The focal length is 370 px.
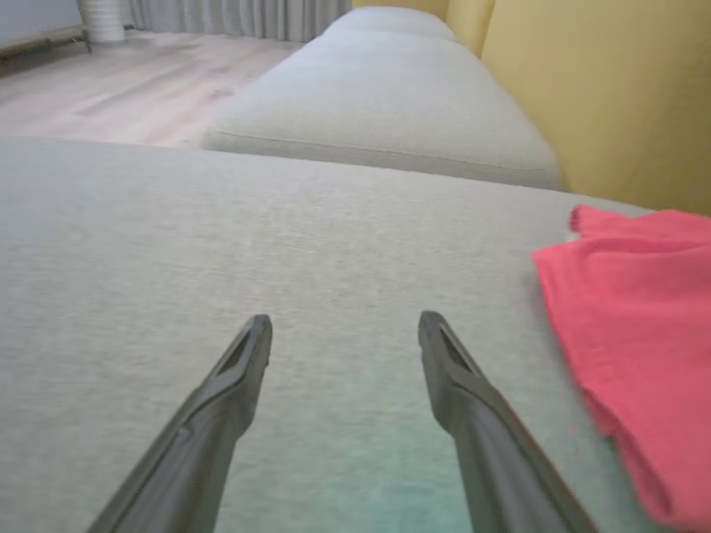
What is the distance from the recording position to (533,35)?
0.862m

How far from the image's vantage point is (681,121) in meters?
0.443

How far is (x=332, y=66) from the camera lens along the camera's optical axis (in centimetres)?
79.0

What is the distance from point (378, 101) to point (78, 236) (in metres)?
0.496

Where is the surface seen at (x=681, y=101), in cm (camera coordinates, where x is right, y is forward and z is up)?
(37.6, 43.7, 19.1)

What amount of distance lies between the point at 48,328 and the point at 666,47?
0.644 m

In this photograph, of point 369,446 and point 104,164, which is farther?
point 104,164

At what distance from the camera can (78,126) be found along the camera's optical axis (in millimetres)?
1377

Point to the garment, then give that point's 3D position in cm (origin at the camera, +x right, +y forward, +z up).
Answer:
[686,326], at (15.0, 16.5, -2.7)

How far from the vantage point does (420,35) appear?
50.00 inches

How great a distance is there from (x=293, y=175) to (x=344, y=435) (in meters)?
0.245

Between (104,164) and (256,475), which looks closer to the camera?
(256,475)

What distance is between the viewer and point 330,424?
5.65 inches

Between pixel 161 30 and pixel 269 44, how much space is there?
3.565ft

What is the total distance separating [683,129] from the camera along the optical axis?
0.446 metres

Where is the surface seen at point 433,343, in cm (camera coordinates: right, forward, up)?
(2.1, 9.6, -2.1)

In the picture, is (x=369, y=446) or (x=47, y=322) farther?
(x=47, y=322)

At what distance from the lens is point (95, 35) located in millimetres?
2533
